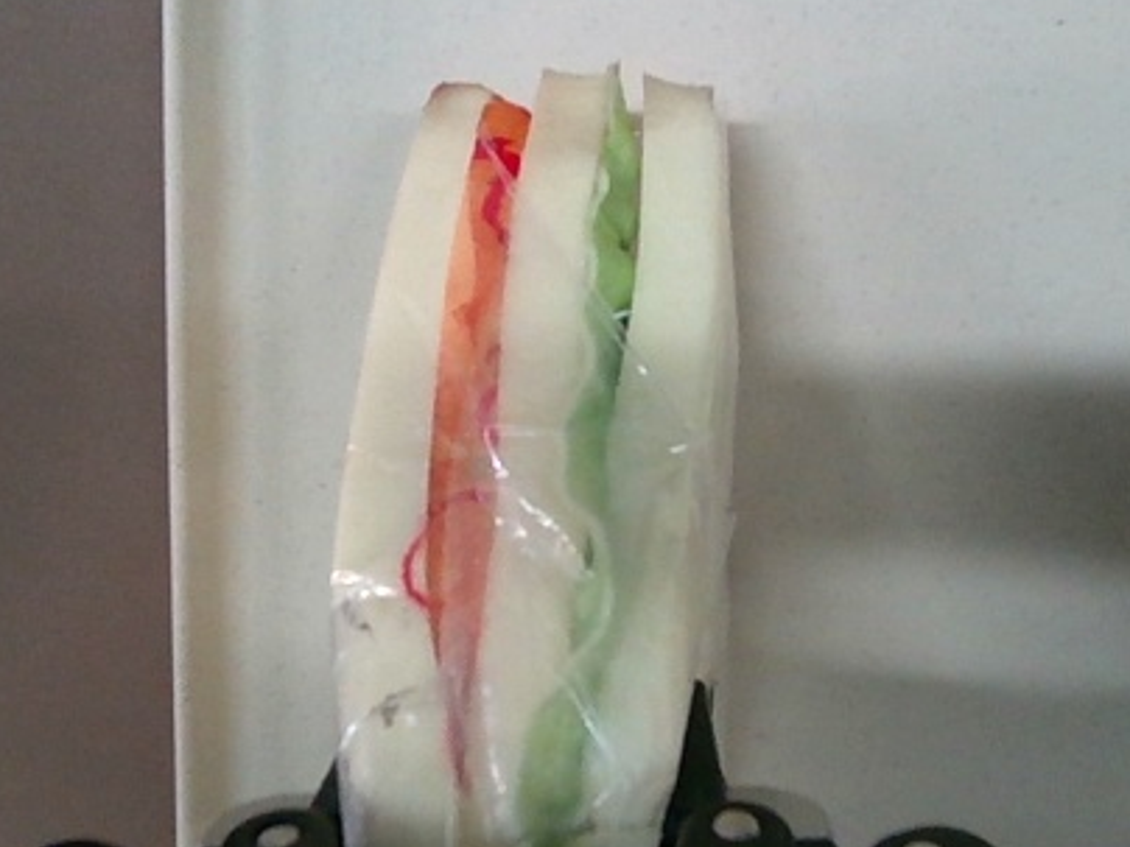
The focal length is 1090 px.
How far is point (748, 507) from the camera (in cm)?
19.4
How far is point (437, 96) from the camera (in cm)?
16.8
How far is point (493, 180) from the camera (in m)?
0.16
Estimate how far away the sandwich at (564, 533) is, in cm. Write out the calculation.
Physical span ≈ 5.1 cm
Endpoints: (338, 522), (727, 541)
Span in the image = sqrt((727 - 338)^2 + (541 - 522)^2) = 389 px
Distance from the camera = focal length * physical span / span in the image = 1090 * 5.1 / 389 = 14.3 cm
